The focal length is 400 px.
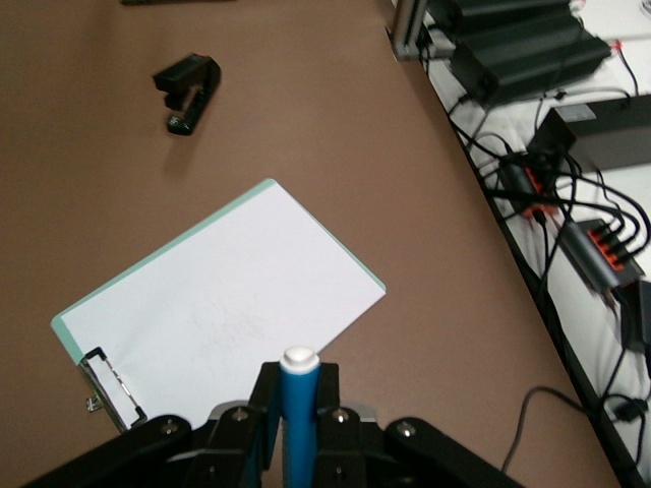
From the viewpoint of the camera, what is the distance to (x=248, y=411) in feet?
0.39

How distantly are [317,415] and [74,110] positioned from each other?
2.123 ft

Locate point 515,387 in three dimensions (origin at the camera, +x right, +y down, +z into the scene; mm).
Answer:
(203, 154, 423)

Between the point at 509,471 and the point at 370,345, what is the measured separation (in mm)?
180

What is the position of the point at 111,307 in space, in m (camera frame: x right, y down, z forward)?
(-0.241, 0.069, 0.435)

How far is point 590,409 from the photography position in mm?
423

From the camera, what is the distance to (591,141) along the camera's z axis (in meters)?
0.53

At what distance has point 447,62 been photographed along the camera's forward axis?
709 mm

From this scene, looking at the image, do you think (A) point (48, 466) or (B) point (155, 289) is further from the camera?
(B) point (155, 289)

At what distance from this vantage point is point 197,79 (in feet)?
1.84

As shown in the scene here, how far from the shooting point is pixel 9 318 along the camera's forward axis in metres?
0.42

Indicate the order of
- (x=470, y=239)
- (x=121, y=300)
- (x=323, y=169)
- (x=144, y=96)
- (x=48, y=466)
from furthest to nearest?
1. (x=144, y=96)
2. (x=323, y=169)
3. (x=470, y=239)
4. (x=121, y=300)
5. (x=48, y=466)

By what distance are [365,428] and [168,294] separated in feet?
1.25

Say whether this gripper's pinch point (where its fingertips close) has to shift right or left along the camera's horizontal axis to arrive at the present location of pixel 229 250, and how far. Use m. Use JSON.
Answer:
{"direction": "left", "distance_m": 0.109}

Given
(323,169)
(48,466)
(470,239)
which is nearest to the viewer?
(48,466)

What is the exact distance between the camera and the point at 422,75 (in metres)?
0.67

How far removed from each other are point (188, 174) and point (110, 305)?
200 millimetres

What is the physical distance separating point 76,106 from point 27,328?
348 mm

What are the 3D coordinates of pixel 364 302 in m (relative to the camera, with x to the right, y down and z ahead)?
(0.043, 0.066, 0.459)

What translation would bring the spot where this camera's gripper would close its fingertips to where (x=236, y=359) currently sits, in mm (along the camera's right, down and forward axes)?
(-86, 61, 253)

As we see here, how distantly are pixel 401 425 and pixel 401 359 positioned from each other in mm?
332

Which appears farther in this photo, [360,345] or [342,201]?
[342,201]

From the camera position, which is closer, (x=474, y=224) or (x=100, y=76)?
(x=474, y=224)

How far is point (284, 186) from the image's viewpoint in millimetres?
537

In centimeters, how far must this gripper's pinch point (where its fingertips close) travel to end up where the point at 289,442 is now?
2.1

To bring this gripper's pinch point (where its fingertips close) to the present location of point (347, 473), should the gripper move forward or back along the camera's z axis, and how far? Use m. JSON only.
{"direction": "back", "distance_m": 0.076}

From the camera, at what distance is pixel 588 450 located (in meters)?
0.40
